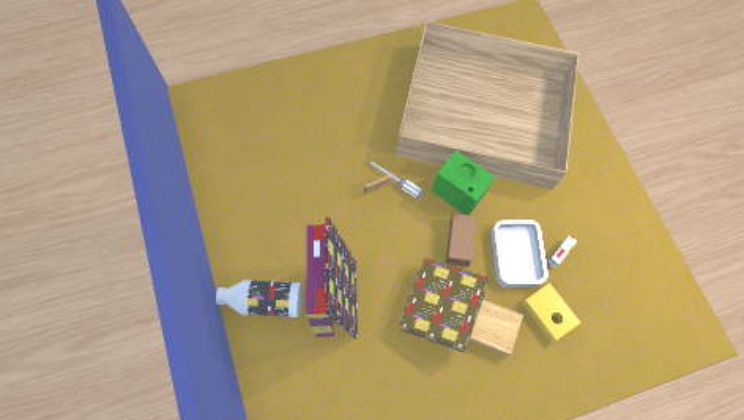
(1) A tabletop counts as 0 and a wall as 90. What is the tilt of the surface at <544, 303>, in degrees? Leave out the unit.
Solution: 1
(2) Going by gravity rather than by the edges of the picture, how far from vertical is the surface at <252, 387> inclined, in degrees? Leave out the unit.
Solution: 90
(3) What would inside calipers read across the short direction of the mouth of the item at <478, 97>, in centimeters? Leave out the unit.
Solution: 28.1
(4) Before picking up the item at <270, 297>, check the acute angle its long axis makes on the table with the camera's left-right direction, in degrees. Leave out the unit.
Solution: 3
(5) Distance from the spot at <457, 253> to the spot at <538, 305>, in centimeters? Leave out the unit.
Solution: 17.2
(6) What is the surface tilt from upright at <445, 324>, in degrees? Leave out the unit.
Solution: 76
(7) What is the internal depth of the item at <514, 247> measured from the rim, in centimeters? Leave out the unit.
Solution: 1.7
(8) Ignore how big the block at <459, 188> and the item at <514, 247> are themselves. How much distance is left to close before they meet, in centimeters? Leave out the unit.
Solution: 5.2
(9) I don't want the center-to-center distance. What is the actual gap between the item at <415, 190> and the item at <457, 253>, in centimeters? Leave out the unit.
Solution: 7.5
